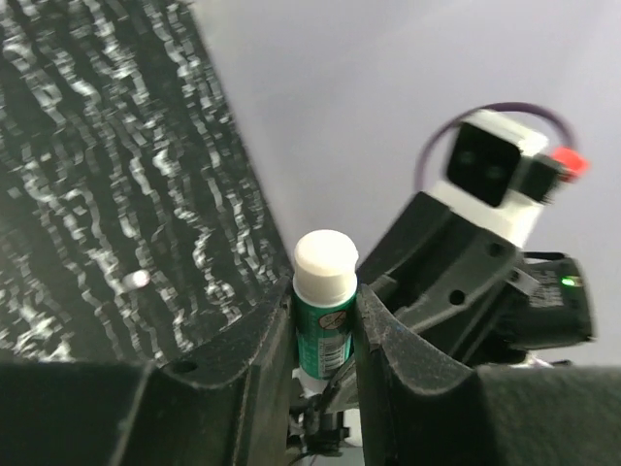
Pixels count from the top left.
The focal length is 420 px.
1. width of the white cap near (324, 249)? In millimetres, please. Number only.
17
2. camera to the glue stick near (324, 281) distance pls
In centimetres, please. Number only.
11.7
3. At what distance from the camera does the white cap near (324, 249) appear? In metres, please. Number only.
0.120
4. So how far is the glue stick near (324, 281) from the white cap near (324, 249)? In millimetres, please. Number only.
9
